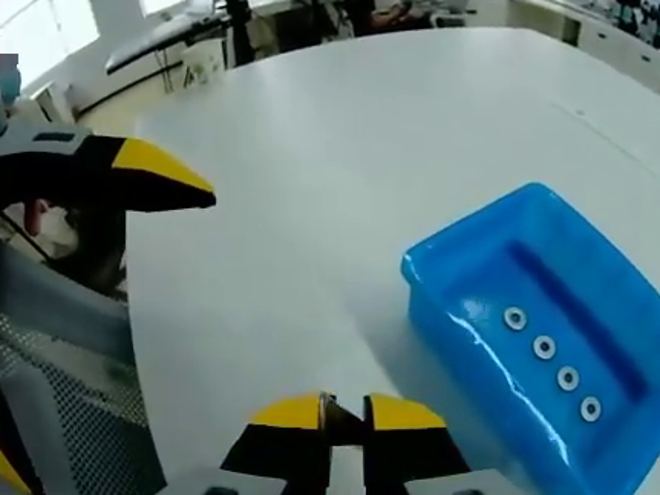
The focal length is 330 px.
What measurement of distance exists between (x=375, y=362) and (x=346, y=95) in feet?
1.13

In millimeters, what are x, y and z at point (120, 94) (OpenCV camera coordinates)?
(-2612, -1852, 3037)

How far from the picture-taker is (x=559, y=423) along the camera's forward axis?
4.96 inches

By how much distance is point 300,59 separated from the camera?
53.5 centimetres

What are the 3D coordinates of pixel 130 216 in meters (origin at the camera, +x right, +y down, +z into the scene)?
(-0.203, -0.030, 0.283)

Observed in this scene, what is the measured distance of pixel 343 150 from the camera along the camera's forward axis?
1.010 feet

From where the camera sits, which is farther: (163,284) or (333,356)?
(163,284)

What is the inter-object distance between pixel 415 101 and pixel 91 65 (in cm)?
421.0

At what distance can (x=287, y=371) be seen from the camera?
176 millimetres

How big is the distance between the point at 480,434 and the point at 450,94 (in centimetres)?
40.2

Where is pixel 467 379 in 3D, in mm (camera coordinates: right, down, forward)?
(70, 68, 146)

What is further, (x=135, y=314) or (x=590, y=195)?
(x=590, y=195)

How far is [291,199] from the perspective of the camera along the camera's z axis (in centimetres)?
26.8

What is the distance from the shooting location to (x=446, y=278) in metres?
0.18

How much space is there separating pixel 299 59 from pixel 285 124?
279 millimetres

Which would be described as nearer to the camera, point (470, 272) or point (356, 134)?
point (470, 272)

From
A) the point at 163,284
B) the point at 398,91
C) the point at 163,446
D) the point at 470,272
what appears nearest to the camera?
the point at 163,446

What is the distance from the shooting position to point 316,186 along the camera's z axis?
0.28 m

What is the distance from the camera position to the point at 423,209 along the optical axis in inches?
9.70

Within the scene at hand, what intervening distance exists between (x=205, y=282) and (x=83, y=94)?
14.241ft

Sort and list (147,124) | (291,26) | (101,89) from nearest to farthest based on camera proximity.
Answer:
(147,124) < (291,26) < (101,89)

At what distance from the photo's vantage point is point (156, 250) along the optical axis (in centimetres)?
24.8

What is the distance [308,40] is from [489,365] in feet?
8.45
